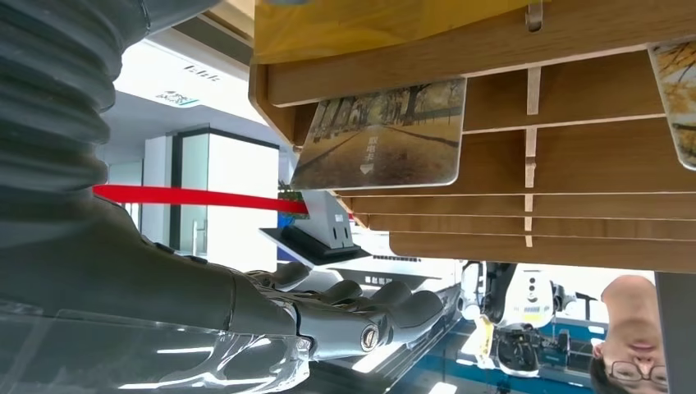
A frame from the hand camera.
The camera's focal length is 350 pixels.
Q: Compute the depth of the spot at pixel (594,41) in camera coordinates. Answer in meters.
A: 0.099 m
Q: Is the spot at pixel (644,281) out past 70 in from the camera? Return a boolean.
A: false
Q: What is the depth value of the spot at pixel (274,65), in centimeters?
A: 14.7 cm
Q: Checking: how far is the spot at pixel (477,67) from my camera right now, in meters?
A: 0.111 m
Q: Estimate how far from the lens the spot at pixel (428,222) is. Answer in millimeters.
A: 229 mm
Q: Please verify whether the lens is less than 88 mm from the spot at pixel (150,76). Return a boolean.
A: false
